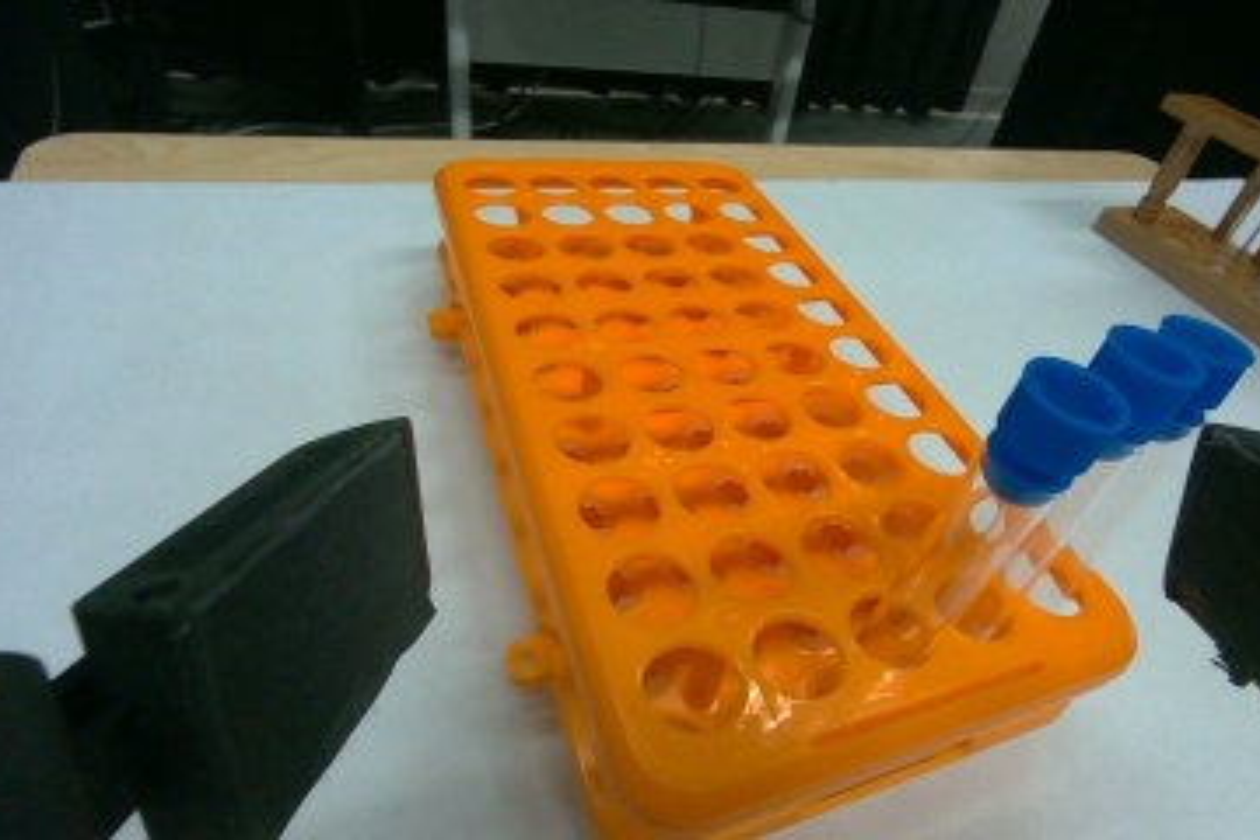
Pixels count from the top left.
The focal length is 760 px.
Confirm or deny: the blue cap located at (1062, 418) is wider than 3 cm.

no

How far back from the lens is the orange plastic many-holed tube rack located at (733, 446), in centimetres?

19.0 cm

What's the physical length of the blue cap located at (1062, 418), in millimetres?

23 mm

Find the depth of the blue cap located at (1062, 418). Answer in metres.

0.107 m

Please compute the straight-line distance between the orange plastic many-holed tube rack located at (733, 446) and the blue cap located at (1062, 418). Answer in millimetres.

95 mm

